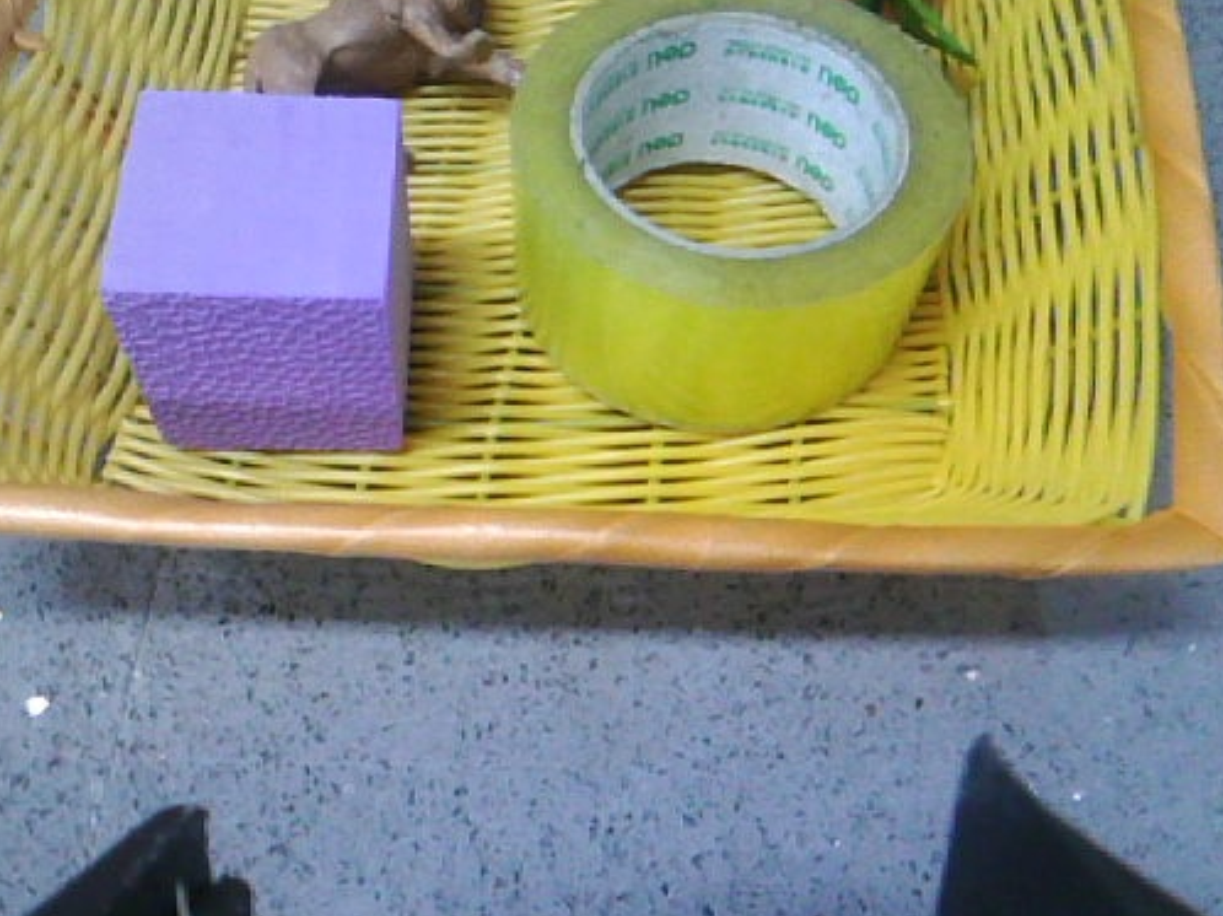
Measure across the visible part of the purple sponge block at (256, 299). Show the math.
True span ≈ 8.3 cm
Opposite edges: (256, 94), (256, 450)
Apparent span = 450 - 94 = 356 px
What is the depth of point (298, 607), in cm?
29.9
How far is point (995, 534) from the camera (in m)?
0.239
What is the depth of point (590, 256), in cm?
27.6
